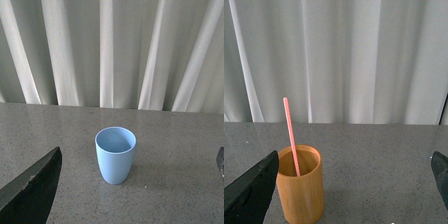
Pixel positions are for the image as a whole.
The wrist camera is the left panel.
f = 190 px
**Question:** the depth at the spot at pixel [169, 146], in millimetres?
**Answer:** 497 millimetres.

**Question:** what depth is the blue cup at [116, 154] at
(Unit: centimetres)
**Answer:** 32.6 centimetres.

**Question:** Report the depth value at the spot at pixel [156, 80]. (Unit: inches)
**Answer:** 23.2 inches.

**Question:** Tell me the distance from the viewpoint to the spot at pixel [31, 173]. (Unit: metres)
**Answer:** 0.077 metres.

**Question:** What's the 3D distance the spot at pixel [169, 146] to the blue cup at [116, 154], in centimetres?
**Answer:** 22.8 centimetres.

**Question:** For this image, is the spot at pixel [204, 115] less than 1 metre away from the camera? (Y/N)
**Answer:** Y.

